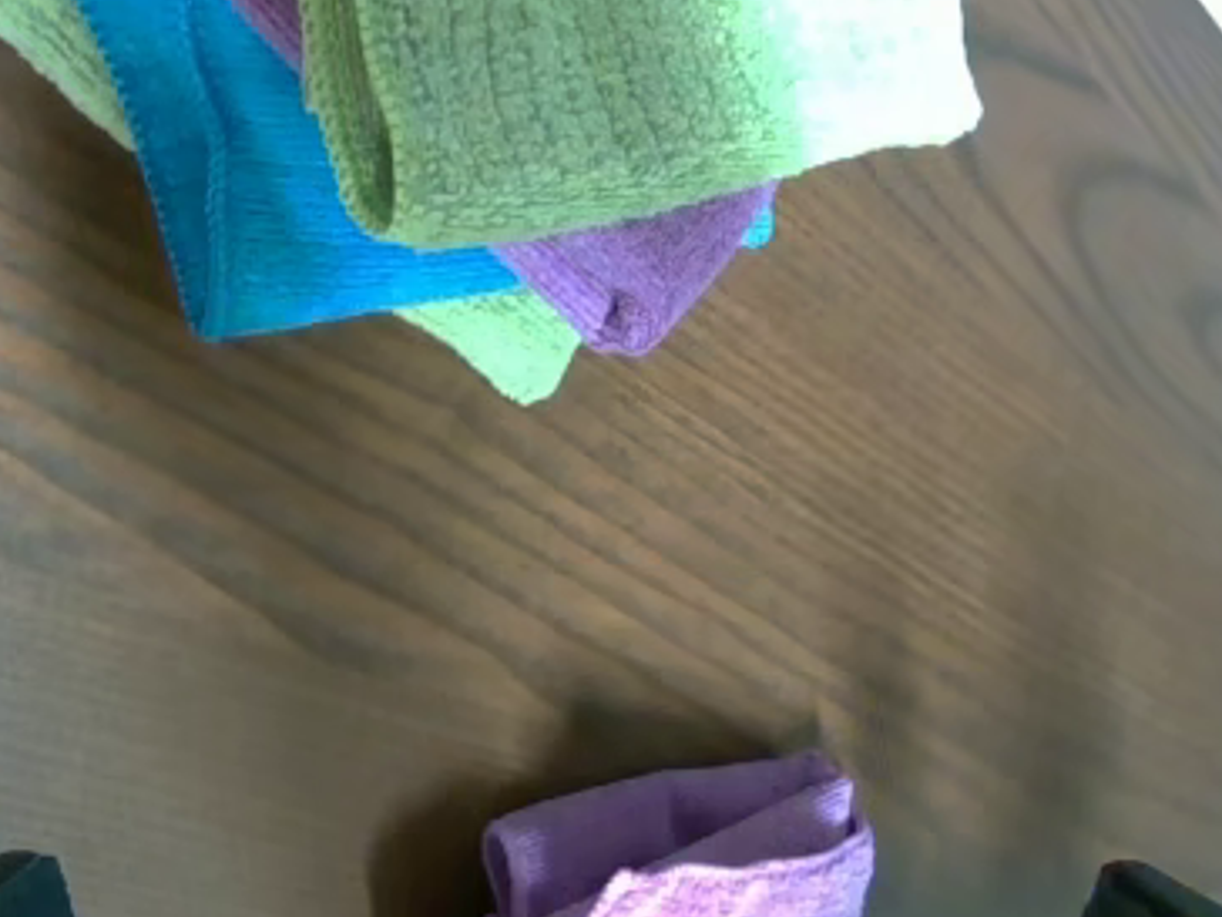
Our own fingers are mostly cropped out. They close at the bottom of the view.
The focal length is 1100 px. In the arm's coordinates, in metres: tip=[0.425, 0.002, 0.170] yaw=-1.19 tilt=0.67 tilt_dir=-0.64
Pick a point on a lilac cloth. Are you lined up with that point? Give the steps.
Lilac cloth: at (626, 273)
Going straight down, the gripper lands at: (109, 589)
Error right in the image ≈ 0.083 m
Error up in the image ≈ 0.068 m
Image right, in the arm's axes = (cos(yaw), sin(yaw)) = (cos(-1.19), sin(-1.19)) = (0.372, -0.928)
Image up, in the arm's axes = (-sin(yaw), cos(yaw)) = (0.928, 0.372)
Move = error right × image right + error up × image up = 0.083 × (0.372, -0.928) + 0.068 × (0.928, 0.372) = (0.094, -0.052) m
Target = tip + move = (0.425, 0.002) + (0.094, -0.052) = (0.519, -0.050) m
Distance to move = √(0.094² + (-0.052)²) = 0.107 m
Lined up (within 0.02 m)? 0.107 ≥ 0.02, so no
